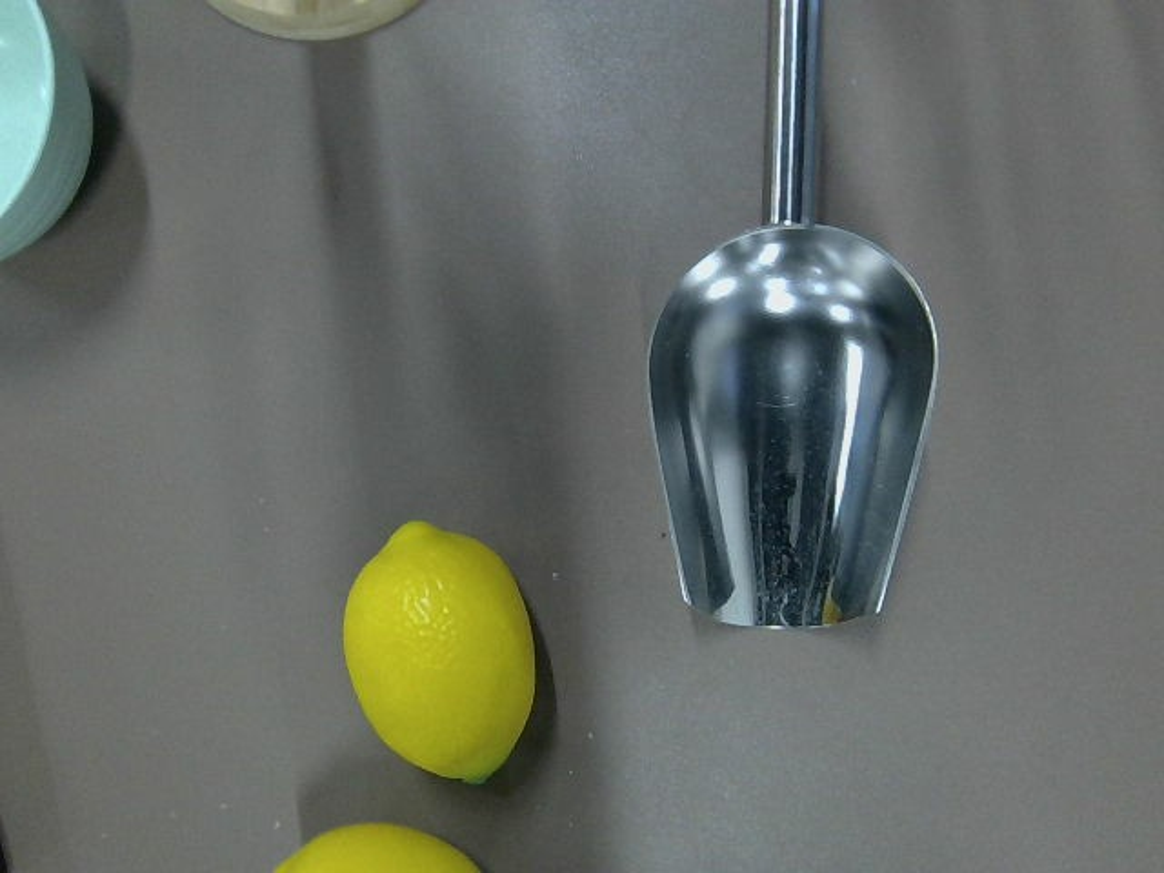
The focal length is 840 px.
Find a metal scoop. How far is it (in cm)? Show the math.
Location: (793, 344)
Opposite edges: (662, 313), (928, 313)
Apparent size = 928 - 662 = 266 px
Physical size ~ 8.8 cm
Distance from the camera = focal length * physical size / apparent size = 840 * 8.8 / 266 = 27.8 cm
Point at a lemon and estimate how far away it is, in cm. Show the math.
Location: (439, 641)
Opposite edges: (405, 757), (476, 541)
Apparent size = sqrt((476 - 405)**2 + (757 - 541)**2) = 227 px
Physical size ~ 7.6 cm
Distance from the camera = focal length * physical size / apparent size = 840 * 7.6 / 227 = 28.1 cm
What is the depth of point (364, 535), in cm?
34.4
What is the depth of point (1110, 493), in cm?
31.3
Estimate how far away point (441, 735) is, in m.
0.28
